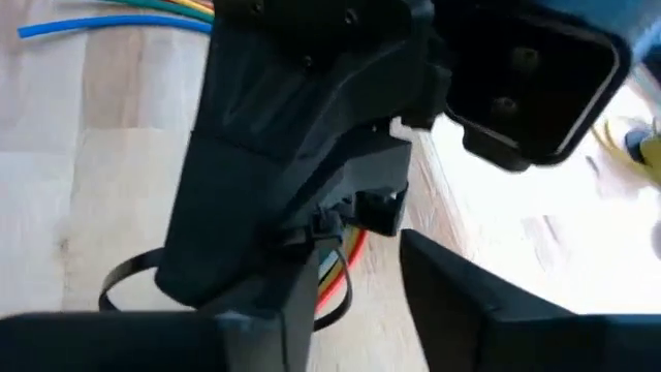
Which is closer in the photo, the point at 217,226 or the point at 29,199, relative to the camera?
the point at 217,226

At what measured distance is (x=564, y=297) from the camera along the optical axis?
0.712 feet

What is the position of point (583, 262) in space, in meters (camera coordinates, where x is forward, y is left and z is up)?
(0.234, -0.177, -0.053)

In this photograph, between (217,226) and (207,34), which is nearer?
(217,226)

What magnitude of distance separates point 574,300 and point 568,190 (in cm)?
8.9

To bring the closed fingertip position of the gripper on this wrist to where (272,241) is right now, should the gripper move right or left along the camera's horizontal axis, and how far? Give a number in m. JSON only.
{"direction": "left", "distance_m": 0.027}

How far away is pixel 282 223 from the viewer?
0.312 ft

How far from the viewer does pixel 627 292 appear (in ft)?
0.771

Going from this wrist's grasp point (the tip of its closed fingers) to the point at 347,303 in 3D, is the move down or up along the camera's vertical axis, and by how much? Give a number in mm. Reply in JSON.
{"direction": "down", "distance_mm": 42}

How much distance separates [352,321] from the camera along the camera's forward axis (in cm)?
17.1

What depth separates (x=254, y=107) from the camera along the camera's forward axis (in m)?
0.098

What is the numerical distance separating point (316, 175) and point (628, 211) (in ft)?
0.996

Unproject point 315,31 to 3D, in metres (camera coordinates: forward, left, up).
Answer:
(0.097, 0.005, 0.045)

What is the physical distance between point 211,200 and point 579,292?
0.246 m

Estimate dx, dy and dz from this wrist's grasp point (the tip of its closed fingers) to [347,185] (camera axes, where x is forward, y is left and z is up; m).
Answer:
(0.005, 0.005, 0.019)

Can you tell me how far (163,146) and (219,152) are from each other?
104mm

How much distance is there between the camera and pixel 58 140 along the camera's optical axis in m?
0.166

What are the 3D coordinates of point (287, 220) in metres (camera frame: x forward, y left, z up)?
(0.096, 0.013, -0.009)

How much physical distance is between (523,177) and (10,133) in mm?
316

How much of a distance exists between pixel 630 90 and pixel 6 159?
1.752 feet

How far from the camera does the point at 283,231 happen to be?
9.5 cm

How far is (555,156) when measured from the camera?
0.116 m

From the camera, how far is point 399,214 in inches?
7.02

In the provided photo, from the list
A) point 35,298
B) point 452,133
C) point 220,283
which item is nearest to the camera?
point 220,283

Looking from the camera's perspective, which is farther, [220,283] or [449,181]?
[449,181]

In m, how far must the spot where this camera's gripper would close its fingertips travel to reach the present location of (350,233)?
0.082

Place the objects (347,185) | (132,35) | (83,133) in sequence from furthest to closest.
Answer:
(132,35)
(83,133)
(347,185)
